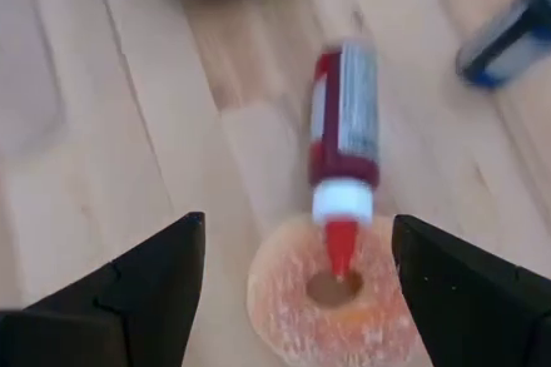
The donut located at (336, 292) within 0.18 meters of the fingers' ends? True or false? True.
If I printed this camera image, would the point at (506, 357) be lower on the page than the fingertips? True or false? True.
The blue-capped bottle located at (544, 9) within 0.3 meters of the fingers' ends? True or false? True.
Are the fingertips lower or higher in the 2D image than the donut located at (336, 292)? Higher.
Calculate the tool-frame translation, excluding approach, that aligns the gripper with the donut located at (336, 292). Right by 0.026 meters; down by 0.074 meters.
